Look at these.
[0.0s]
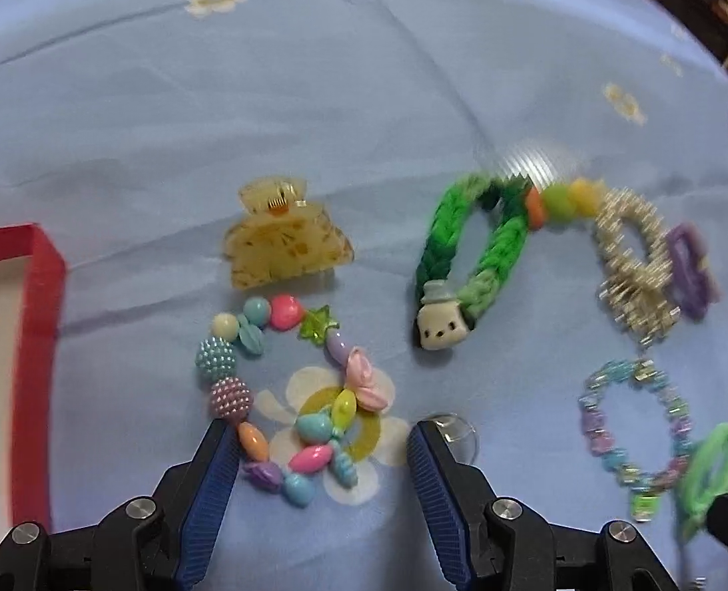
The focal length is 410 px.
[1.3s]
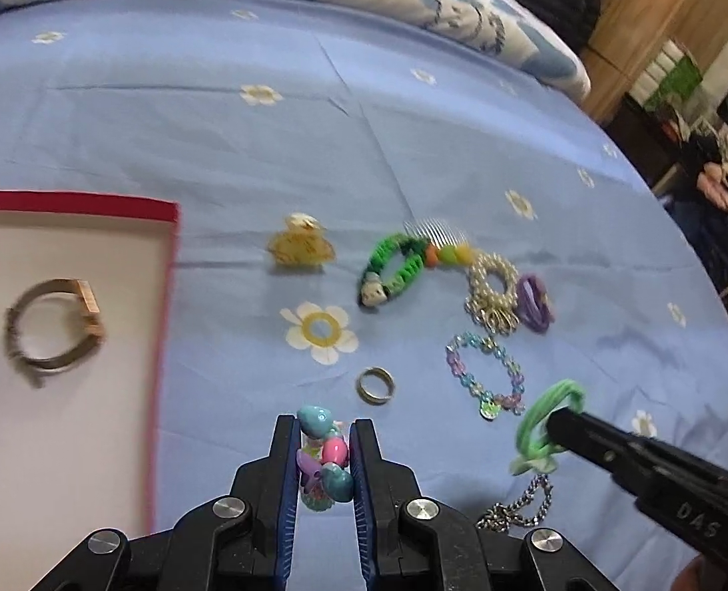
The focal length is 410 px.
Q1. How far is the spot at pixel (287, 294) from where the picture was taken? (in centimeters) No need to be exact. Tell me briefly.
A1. The depth is 27 centimetres.

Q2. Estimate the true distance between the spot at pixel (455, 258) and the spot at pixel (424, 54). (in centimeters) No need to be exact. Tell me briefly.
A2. They're about 59 centimetres apart.

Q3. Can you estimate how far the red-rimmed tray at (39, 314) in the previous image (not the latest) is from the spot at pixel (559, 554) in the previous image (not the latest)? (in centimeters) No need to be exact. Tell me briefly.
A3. roughly 16 centimetres

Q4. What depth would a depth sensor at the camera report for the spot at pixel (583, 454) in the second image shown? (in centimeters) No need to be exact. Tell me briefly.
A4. Roughly 17 centimetres from the viewpoint.

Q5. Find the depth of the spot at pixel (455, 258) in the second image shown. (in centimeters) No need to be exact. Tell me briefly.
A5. Roughly 35 centimetres.

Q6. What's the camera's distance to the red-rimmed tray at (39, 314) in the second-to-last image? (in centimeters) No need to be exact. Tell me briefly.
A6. 10 centimetres, roughly.

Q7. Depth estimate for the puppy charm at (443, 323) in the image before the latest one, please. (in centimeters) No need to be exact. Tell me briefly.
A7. About 13 centimetres.

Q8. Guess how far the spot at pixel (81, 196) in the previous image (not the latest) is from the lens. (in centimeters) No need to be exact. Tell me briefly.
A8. 15 centimetres.

